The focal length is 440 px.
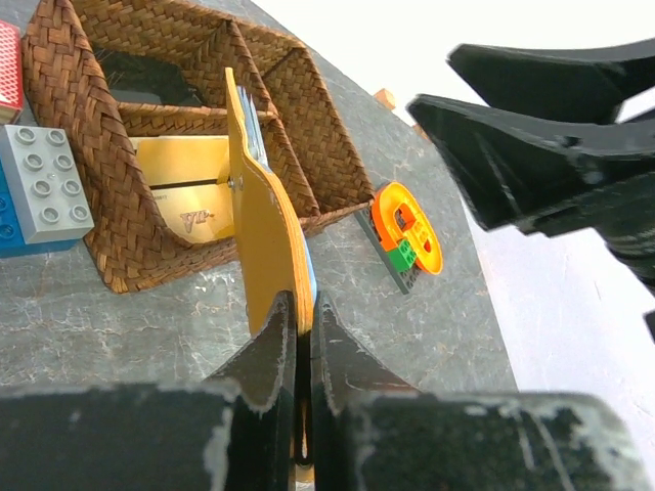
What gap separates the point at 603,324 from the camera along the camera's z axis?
29.42 inches

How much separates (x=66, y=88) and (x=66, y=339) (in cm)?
14.9

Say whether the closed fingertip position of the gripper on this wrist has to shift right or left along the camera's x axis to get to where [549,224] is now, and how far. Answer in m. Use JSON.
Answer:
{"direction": "right", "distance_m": 0.119}

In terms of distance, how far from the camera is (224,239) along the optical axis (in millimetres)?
270

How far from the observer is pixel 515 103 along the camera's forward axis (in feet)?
0.84

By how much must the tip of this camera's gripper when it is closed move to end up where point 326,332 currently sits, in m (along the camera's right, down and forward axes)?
(0.007, 0.001, -0.046)

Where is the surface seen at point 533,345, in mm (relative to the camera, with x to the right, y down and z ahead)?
(372, 180, 807)

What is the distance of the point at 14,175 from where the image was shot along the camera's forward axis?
0.23 m

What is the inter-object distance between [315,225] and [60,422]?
13.61 inches

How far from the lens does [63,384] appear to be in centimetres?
24.2

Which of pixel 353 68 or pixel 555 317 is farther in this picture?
pixel 555 317

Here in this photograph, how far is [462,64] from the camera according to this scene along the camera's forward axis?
25.6 centimetres

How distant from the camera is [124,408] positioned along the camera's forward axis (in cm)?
3.2

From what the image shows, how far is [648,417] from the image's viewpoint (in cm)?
68.2

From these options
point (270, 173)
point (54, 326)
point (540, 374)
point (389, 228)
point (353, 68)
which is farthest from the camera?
point (540, 374)

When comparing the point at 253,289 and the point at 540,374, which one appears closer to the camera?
the point at 253,289

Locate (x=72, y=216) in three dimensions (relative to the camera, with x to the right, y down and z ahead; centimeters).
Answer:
(-14.2, -1.6, 23.9)

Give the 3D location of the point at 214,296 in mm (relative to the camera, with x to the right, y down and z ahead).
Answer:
(-90, 40, 346)

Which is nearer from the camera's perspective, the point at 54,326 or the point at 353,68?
the point at 54,326

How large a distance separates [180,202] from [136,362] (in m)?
0.12

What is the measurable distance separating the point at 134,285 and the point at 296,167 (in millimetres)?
157

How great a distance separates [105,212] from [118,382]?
104mm

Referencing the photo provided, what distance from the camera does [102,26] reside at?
31.3cm

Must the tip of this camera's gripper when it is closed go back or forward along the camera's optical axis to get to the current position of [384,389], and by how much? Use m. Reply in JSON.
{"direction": "back", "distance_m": 0.076}

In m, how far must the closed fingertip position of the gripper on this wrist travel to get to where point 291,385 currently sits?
0.07

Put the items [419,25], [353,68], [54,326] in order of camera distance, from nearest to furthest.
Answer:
[54,326]
[419,25]
[353,68]

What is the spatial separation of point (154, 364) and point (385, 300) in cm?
31.8
